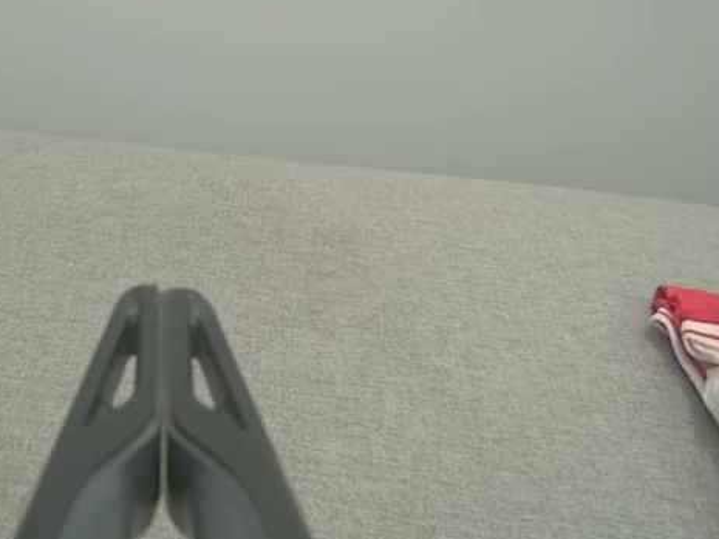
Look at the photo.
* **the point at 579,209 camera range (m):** 0.48
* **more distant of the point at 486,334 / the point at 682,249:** point at 682,249
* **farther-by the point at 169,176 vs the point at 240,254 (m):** 0.06
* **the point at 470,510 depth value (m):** 0.27
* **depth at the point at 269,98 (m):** 0.66
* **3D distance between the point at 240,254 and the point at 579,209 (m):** 0.21
